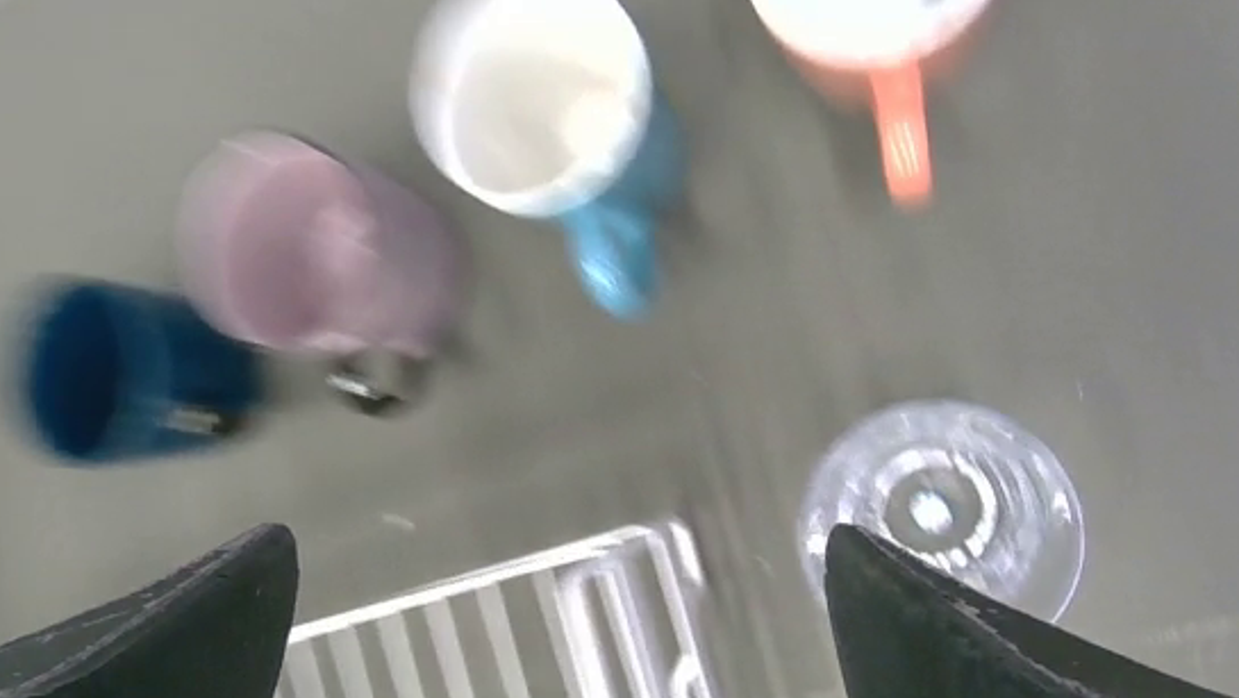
In a coordinate system for this image where y increases upward, would the mauve mug at (305, 253) get a higher y value than the navy mug at (164, 389)?
Answer: yes
For someone looking through this camera's viewfinder, is the mauve mug at (305, 253) on their left or right?
Answer: left
If the camera pans steadily, which direction, right or left, makes the navy mug at (164, 389) drop out of view soonest?
Answer: right
